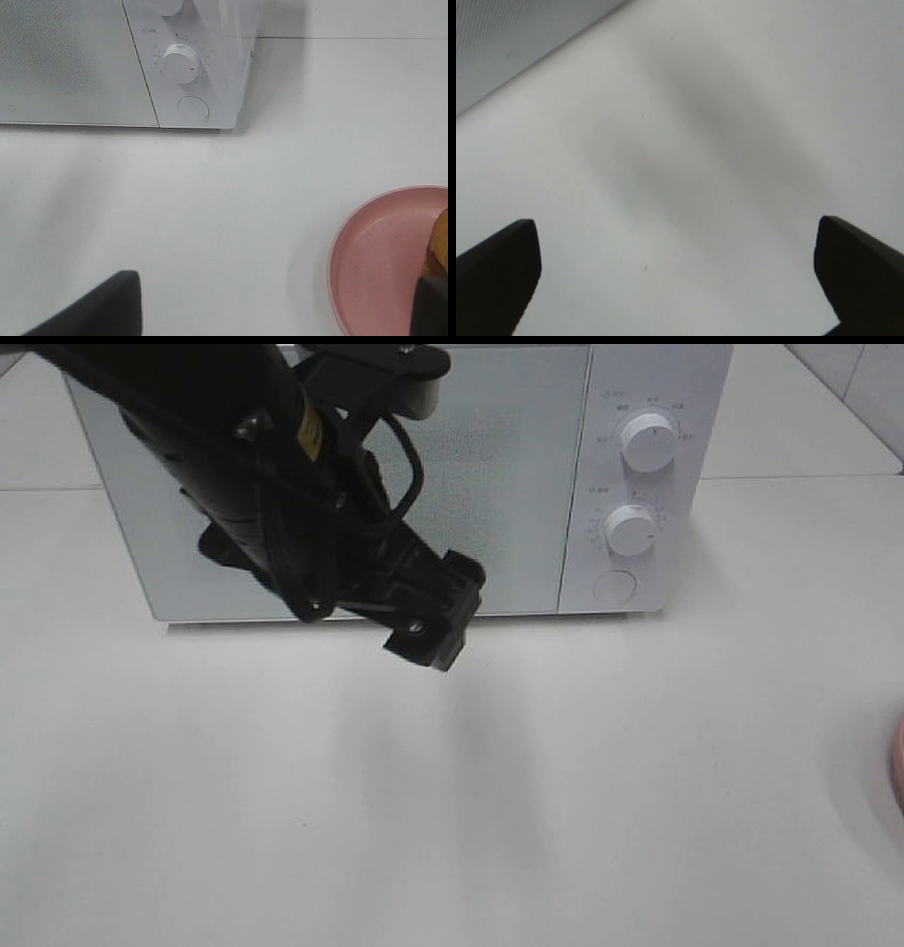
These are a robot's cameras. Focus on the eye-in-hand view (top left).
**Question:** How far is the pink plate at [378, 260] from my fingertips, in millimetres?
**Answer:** 294

